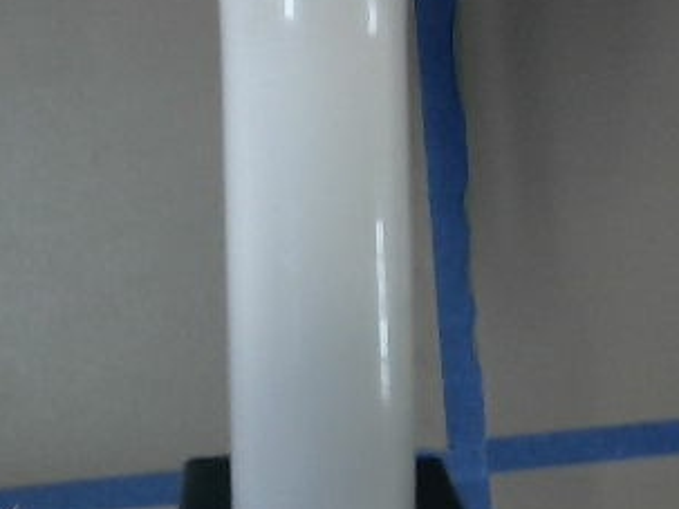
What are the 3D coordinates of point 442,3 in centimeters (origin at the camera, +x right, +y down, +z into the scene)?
(2.3, -5.7, 23.5)

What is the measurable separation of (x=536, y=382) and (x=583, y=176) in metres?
0.05

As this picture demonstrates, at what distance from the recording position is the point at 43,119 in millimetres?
239

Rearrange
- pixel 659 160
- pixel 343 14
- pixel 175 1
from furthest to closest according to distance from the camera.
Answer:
1. pixel 659 160
2. pixel 175 1
3. pixel 343 14

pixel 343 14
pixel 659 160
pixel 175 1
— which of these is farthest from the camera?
pixel 659 160

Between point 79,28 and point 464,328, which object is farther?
point 464,328

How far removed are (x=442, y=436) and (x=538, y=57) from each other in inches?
3.87

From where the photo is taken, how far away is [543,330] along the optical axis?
26.5 cm

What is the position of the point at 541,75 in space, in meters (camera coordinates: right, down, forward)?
(0.046, -0.041, 0.243)

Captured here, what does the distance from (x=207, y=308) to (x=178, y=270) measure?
0.040 ft

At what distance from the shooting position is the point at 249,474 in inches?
5.22

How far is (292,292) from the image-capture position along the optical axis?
0.13 metres

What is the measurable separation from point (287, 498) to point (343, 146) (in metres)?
0.04

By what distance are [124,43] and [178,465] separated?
0.11m

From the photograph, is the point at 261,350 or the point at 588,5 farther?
the point at 588,5

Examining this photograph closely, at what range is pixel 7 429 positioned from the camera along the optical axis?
10.44 inches

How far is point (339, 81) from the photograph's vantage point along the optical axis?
0.411ft

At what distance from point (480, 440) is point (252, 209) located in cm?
16.1

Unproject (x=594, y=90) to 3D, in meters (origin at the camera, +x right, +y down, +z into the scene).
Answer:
(0.059, -0.038, 0.245)

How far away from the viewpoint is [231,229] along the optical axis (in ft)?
0.43

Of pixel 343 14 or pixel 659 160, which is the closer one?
pixel 343 14

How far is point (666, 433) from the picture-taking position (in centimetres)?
27.6

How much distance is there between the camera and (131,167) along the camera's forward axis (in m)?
0.24
